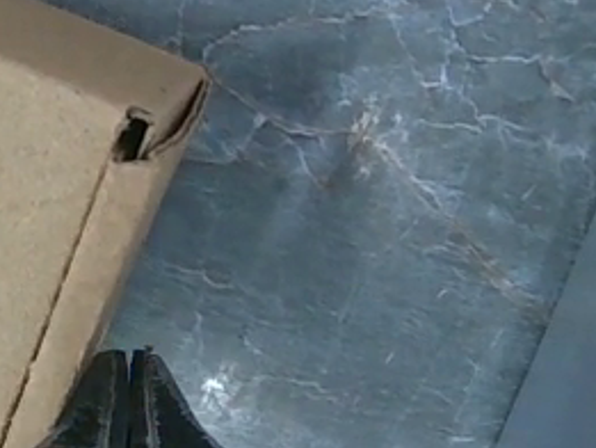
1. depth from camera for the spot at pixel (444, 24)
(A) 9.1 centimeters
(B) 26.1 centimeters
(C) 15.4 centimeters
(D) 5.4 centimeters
(C) 15.4 centimeters
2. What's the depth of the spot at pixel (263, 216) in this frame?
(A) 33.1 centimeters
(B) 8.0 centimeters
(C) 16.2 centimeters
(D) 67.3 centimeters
(C) 16.2 centimeters
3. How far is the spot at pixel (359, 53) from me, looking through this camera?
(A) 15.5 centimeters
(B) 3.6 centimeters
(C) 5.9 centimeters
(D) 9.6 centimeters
(A) 15.5 centimeters
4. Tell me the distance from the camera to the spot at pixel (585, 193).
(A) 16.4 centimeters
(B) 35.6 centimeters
(A) 16.4 centimeters
